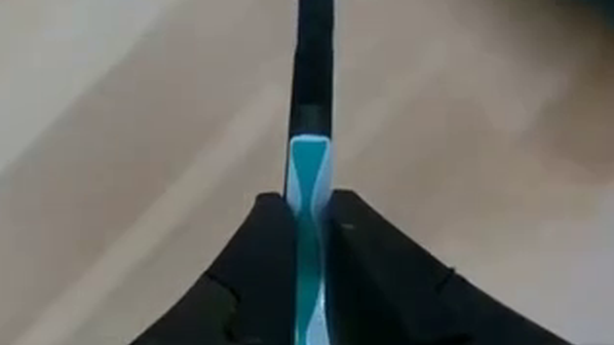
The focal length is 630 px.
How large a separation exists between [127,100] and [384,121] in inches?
4.06

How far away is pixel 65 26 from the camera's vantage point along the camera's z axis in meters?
0.221

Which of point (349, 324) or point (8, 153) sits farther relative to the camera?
point (8, 153)

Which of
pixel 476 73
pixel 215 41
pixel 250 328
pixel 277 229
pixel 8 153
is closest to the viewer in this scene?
pixel 250 328

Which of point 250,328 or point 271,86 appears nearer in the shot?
point 250,328

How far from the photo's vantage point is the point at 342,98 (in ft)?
0.836

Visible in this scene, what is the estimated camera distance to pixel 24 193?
0.219 m

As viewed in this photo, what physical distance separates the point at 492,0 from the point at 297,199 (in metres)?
0.207

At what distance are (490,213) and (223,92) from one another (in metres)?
0.124

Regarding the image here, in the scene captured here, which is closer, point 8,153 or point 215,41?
point 8,153

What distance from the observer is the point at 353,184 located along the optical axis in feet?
0.846

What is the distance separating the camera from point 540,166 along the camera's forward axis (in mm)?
283

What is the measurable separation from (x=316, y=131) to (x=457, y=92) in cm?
18.4

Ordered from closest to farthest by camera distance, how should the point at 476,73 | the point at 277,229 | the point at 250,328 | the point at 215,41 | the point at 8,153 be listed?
1. the point at 250,328
2. the point at 277,229
3. the point at 8,153
4. the point at 215,41
5. the point at 476,73

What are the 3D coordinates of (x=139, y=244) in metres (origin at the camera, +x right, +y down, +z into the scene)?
(-0.063, 0.027, 0.233)

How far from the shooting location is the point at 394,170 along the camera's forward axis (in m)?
0.263

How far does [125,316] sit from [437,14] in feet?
0.569

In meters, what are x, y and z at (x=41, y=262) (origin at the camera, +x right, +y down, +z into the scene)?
(-0.096, 0.033, 0.222)

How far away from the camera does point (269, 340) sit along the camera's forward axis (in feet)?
0.203

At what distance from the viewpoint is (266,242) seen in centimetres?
8.4

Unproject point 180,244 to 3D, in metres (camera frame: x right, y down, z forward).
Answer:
(-0.048, 0.027, 0.238)

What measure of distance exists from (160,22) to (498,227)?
16.3cm

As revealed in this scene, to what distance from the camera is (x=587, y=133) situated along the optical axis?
28.9cm
